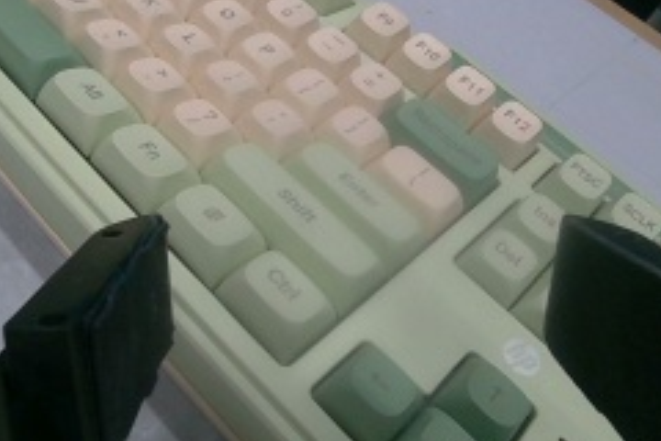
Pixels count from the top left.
How wide is the Ctrl key at pixel column 271, row 296, so I know how far to open the claw?

about 0.9 inches

How far into the scene is the keyboard at pixel column 161, row 62, counting from the camera?

about 6.5 inches

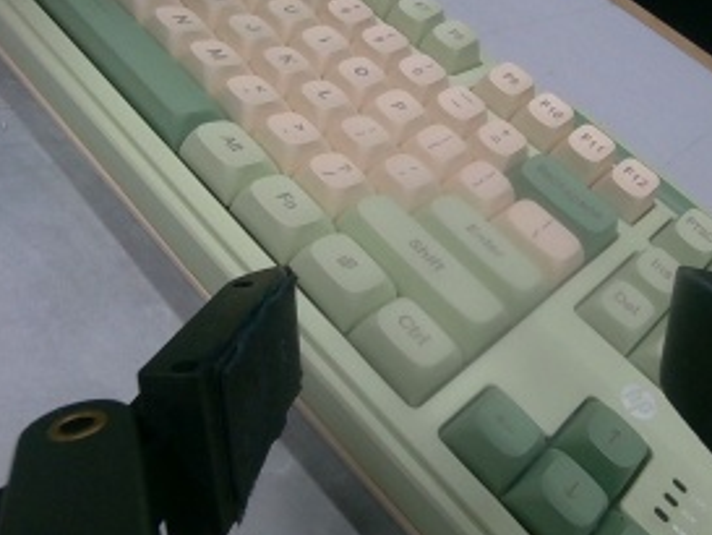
How far into the scene is the keyboard at pixel column 301, row 121, counting from the camera?

about 6.4 inches

